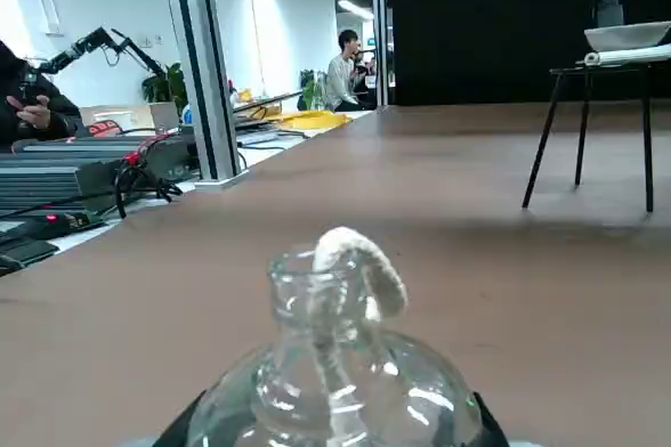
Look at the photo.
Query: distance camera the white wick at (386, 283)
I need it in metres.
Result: It's about 0.133 m away.
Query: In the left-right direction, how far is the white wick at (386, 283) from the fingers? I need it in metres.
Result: Close to 0.014 m to the right.
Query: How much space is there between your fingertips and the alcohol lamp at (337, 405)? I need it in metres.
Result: The alcohol lamp at (337, 405) is 0.053 m away.
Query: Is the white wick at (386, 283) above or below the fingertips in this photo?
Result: The white wick at (386, 283) appears above the fingertips in the photo.
